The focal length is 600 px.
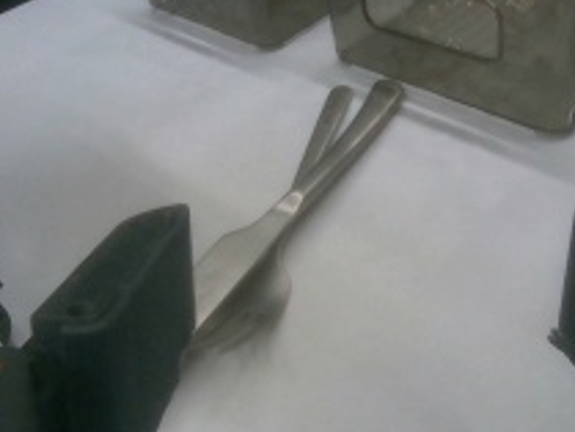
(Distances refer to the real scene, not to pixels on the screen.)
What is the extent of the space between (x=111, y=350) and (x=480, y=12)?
245mm

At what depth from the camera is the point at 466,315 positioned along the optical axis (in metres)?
0.216

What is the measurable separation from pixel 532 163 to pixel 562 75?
0.041m

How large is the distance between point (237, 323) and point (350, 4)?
188mm

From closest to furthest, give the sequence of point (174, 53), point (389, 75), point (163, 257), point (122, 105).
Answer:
point (163, 257), point (389, 75), point (122, 105), point (174, 53)

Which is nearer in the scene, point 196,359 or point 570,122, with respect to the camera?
point 196,359

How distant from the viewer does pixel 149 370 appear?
0.080 m

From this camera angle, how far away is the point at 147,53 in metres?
0.417

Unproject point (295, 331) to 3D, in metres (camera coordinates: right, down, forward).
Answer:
(0.004, 0.044, 0.227)

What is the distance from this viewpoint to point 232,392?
0.215m

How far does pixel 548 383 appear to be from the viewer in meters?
0.191

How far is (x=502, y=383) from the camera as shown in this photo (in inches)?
7.68

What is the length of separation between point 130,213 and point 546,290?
193 mm

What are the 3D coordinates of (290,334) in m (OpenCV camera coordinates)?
(0.001, 0.045, 0.227)

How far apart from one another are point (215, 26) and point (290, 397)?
0.940 ft

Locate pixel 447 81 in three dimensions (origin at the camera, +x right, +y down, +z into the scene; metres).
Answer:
(0.082, -0.069, 0.301)

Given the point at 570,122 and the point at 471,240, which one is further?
the point at 570,122

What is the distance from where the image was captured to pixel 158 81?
0.387 m

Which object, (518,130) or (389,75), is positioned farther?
(389,75)

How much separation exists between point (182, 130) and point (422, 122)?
0.437ft

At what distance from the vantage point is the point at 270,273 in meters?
0.243

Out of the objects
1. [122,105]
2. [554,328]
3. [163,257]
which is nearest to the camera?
[163,257]

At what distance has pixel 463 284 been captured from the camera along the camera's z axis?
0.226m
